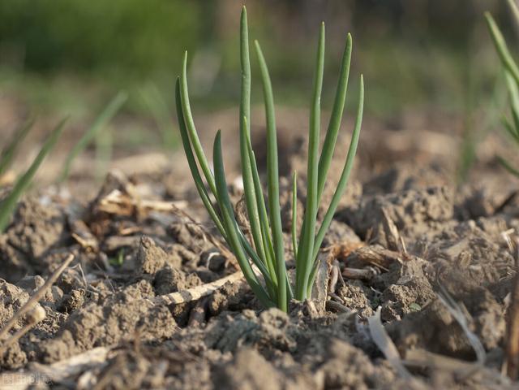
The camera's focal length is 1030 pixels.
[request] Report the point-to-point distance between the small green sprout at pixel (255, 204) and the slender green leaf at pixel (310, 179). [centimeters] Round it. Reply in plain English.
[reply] ~5 cm
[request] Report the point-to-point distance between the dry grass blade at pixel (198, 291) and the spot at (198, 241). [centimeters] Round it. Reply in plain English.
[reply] ~10 cm
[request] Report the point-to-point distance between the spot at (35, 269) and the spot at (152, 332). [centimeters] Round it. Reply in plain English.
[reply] ~20 cm
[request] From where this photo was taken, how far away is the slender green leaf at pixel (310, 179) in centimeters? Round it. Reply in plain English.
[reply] 51 cm, roughly.
